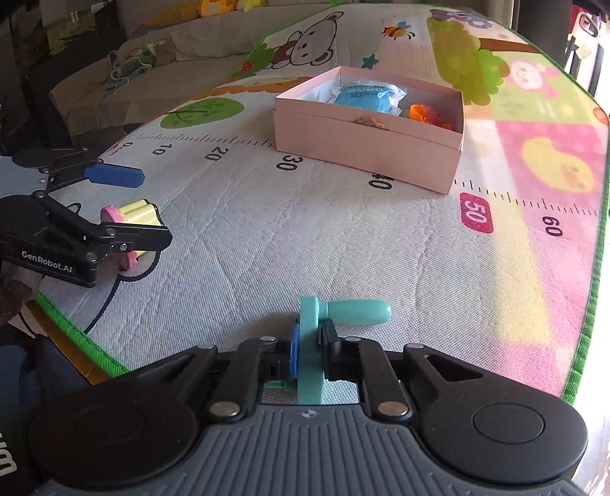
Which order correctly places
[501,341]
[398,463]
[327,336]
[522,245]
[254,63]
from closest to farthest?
[398,463], [327,336], [501,341], [522,245], [254,63]

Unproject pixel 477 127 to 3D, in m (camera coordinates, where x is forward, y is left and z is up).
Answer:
(0.360, -0.267, 0.207)

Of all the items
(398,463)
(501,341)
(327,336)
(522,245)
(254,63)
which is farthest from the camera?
(254,63)

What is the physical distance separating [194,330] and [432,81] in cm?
56.5

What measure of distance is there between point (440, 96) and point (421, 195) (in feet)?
0.684

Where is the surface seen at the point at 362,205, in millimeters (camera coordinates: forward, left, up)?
(250, -48, 47)

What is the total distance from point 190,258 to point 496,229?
27.5 cm

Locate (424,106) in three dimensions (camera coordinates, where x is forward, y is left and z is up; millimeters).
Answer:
(323, -157, 205)

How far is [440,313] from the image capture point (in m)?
0.175

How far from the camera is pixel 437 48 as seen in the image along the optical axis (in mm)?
419

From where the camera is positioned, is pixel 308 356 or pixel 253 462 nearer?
pixel 253 462

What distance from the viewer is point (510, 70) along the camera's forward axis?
1.114 feet

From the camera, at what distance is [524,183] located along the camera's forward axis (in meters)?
0.270

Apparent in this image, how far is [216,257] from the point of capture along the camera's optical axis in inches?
8.41

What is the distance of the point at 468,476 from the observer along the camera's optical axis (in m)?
0.033

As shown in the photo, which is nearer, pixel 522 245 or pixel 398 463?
pixel 398 463

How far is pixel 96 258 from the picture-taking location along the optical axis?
0.124 meters

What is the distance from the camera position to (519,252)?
8.14 inches

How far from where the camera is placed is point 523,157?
295mm

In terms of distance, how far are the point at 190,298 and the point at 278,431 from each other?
6.28 inches

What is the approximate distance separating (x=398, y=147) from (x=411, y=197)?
0.049 metres

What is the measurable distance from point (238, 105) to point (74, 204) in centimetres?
31.4

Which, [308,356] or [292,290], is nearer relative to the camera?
[308,356]
